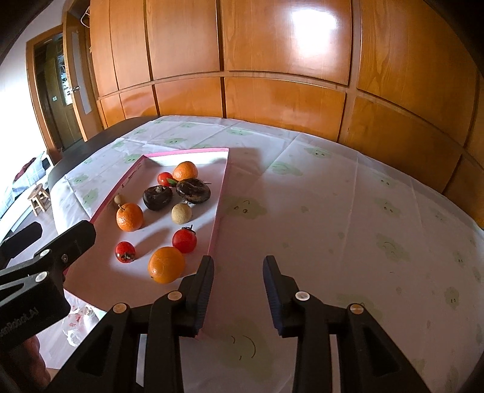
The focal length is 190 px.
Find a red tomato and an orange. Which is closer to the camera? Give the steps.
Red tomato: pixel (184, 240), depth ≈ 19.2 cm
Orange: pixel (167, 261), depth ≈ 16.4 cm
Compare the depths: 16.4 < 19.2
Closer to the camera: orange
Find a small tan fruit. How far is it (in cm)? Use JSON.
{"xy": [180, 212], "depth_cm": 22.4}
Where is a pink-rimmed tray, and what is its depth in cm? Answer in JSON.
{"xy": [98, 279], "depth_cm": 17.2}
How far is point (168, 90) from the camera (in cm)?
60.7
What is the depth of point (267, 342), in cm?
13.5
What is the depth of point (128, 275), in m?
0.181
